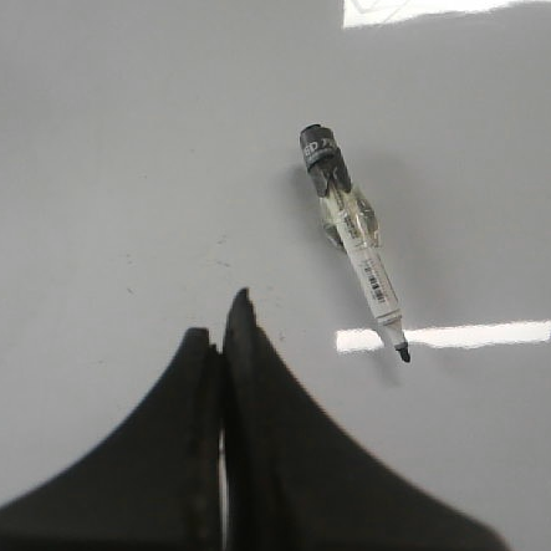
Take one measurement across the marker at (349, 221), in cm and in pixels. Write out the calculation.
Real size ≈ 11.4 cm
Edges: (302, 132), (401, 320)
Apparent size = √((401 - 302)² + (320 - 132)²) = 212 px
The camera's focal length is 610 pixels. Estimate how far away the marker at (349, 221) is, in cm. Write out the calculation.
Depth = focal length · real size / apparent size = 610 · 11.4 / 212 = 32.8 cm
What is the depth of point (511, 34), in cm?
37.2
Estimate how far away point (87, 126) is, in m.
0.388
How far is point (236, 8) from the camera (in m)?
0.398
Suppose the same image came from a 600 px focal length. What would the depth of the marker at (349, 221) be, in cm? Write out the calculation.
Depth = focal length · real size / apparent size = 600 · 11.4 / 212 = 32.3 cm
